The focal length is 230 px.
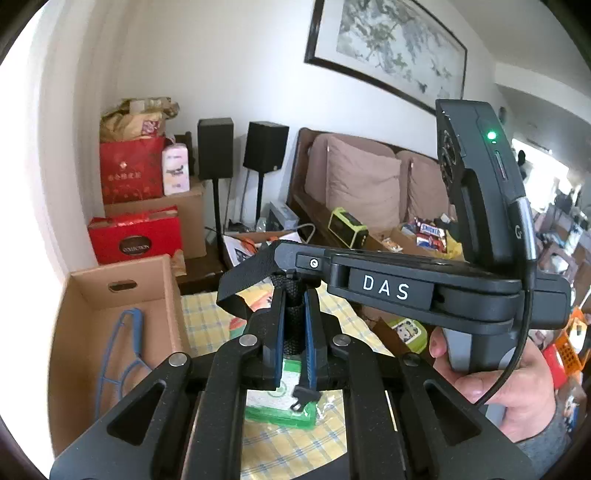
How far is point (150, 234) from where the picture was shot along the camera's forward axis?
0.61 meters

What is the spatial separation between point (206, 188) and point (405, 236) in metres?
1.05

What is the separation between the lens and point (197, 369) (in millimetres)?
66

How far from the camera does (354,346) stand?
7.5 cm

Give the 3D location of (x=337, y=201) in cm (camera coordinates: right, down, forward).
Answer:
(20.6, -17.3, 105.6)

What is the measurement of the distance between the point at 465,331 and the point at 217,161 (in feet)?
2.91

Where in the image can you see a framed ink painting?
(390, 48)

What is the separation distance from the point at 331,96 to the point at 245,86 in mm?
491

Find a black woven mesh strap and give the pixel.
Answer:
(293, 295)

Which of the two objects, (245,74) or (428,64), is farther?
(428,64)

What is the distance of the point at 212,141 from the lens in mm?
746

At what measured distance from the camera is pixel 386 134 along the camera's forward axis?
1372 millimetres

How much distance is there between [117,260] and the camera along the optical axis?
574 millimetres

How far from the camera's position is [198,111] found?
87.0cm

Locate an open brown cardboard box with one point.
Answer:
(88, 295)

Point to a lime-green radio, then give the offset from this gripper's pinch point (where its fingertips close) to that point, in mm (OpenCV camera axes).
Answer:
(348,227), offset (185, -71, 626)

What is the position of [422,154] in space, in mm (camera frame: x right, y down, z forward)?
(1085, -705, 1602)

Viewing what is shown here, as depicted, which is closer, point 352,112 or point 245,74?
point 245,74

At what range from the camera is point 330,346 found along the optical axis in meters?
0.08

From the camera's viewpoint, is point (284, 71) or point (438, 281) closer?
point (438, 281)

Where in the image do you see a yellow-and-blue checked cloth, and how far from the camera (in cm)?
[206,318], 41.7 cm

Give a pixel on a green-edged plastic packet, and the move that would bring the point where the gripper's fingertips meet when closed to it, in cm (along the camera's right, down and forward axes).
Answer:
(281,402), offset (-1.8, 21.4, 14.9)

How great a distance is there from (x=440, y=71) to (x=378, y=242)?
168.4 cm
